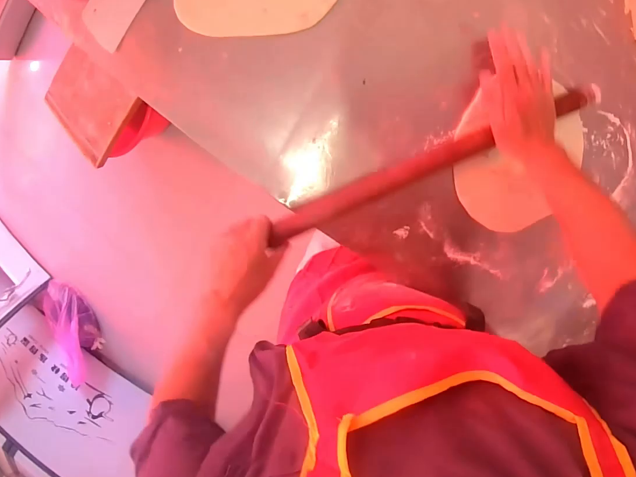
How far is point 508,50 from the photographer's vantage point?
1.074ft

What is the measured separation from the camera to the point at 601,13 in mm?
318

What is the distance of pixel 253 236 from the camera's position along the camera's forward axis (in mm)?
402

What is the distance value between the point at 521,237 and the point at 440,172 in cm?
16.3

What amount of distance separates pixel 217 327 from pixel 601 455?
349 millimetres

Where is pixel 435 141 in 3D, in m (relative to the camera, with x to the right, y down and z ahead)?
(0.142, -0.120, 0.412)

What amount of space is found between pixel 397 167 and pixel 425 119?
0.232 feet

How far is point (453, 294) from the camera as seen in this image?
0.493 meters

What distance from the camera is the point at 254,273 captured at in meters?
0.391

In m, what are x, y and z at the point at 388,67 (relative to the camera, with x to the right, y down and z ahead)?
(0.077, -0.204, 0.388)

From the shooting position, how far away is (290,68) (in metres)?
0.391

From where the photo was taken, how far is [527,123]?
1.104ft

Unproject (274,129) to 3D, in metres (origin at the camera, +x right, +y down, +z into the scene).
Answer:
(-0.057, -0.132, 0.426)

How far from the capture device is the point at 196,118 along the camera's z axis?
417 millimetres

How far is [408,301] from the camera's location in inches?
17.17
